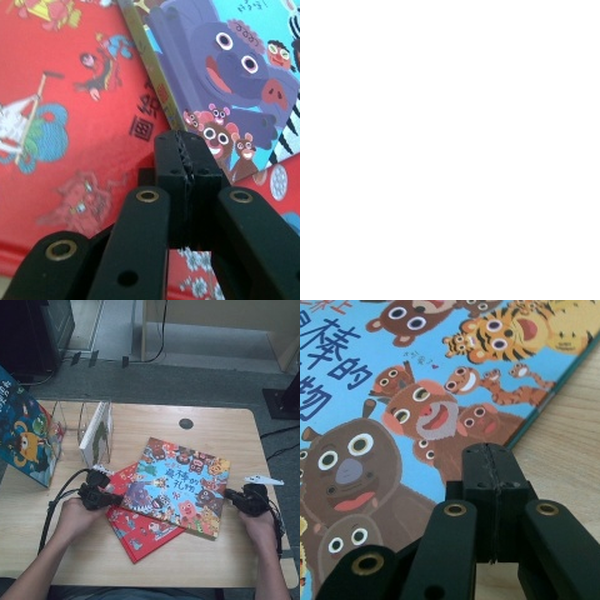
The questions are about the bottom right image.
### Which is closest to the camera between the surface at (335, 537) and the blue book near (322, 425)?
The surface at (335, 537).

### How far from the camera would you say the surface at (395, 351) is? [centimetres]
14.8 cm.

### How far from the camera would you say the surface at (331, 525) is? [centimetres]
9.6 cm.

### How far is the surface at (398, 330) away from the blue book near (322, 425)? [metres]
0.067 m.

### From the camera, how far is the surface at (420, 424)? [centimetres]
12.8 cm.

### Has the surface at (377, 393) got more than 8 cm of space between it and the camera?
Yes.

